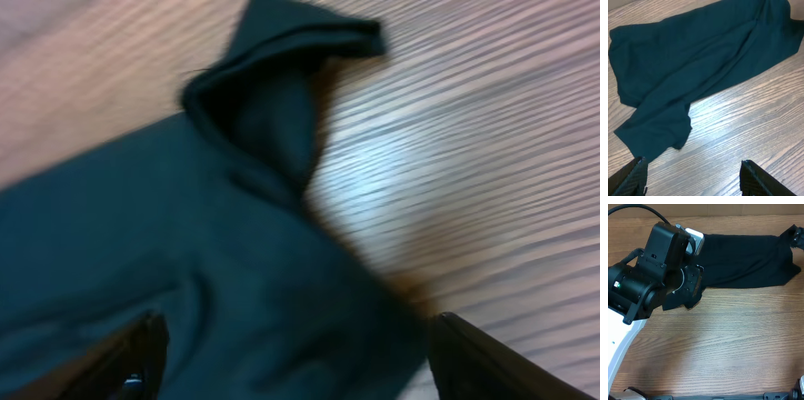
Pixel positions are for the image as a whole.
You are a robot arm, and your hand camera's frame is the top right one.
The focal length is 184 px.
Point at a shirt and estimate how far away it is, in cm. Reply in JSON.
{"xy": [700, 67], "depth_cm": 47.1}
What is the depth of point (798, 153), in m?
0.43
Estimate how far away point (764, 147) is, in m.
0.43
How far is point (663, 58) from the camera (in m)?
0.48
